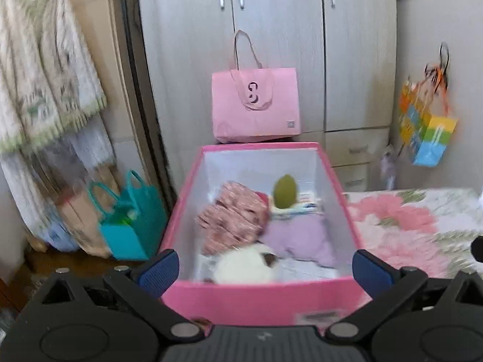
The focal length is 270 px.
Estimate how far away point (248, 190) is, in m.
0.37
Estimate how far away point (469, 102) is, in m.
0.62
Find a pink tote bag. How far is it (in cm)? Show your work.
Pixel: (256, 106)
Edges: (211, 88), (297, 82)
Size in the image = √((297 - 211)² + (88 - 82)²) = 86 px
Actual size ≈ 31.0 cm
Depth = focal length × actual size / size in the image = 270 × 31.0 / 86 = 97.3 cm
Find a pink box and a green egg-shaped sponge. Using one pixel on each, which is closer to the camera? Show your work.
Pink box: pixel (254, 165), depth ≈ 47.3 cm
Green egg-shaped sponge: pixel (284, 189), depth ≈ 40.4 cm
Depths: 40.4 < 47.3
Closer: green egg-shaped sponge
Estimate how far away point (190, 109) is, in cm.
103.0
